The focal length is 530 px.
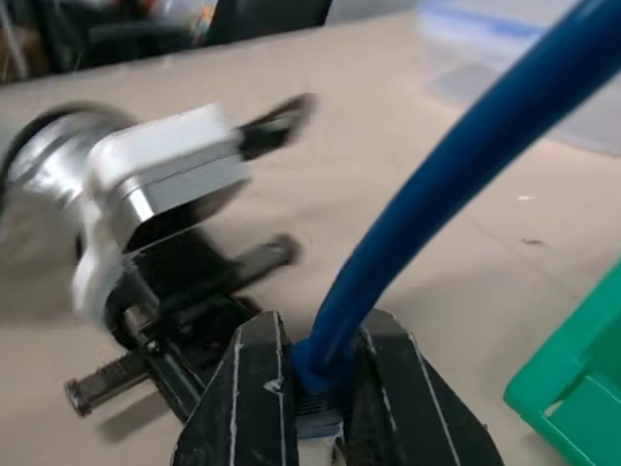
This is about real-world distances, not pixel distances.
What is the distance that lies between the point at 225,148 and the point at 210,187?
0.014 m

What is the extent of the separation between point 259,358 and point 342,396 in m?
0.015

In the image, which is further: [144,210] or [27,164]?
[27,164]

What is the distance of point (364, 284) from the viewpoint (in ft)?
0.202

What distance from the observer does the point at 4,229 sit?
0.774 feet

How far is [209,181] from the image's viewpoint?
6.67 inches

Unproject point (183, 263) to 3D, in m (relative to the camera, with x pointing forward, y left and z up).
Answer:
(0.193, 0.047, -0.011)

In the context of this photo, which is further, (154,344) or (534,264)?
(534,264)

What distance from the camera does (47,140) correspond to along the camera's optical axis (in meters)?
0.222

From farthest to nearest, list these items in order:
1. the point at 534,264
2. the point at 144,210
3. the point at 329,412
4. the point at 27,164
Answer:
the point at 534,264, the point at 27,164, the point at 144,210, the point at 329,412

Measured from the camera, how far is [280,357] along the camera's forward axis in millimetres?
75

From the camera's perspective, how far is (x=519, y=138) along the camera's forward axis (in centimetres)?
5.2

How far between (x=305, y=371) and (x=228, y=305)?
0.401 ft

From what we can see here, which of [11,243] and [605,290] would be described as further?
[11,243]

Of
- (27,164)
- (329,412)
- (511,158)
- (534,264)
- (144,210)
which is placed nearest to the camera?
(511,158)

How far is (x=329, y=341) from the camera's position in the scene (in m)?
0.070

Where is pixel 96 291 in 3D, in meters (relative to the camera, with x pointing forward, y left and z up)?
(0.198, 0.083, -0.023)

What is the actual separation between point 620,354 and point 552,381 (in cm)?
2.5

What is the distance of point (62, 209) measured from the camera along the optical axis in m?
0.226

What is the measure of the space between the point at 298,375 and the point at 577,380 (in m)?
0.123

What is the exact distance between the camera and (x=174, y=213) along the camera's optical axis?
0.171 metres

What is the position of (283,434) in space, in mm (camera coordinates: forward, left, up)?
(62, 3, -24)

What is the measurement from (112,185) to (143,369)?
3.14 inches
